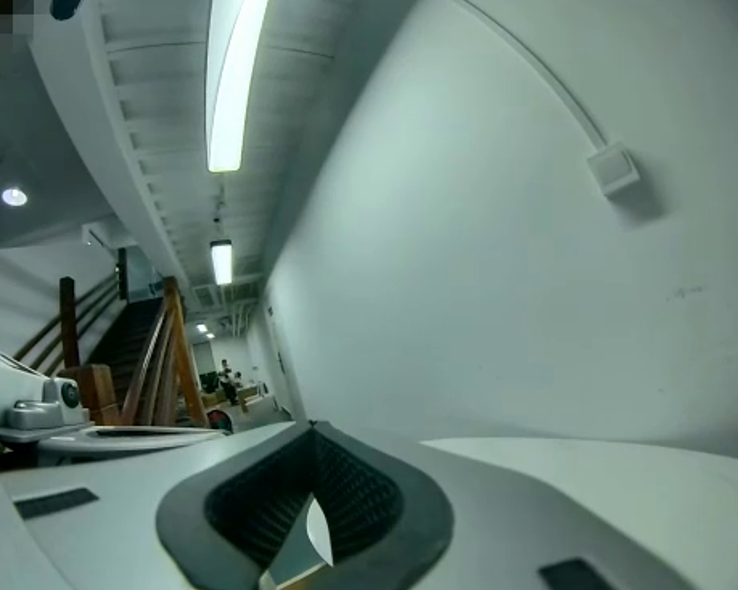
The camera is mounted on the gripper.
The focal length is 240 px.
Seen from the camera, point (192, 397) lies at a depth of 2.06 meters.
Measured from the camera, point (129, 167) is 0.86 meters away.
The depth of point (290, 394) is 3.29 meters.
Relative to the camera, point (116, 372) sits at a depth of 1.76 meters.
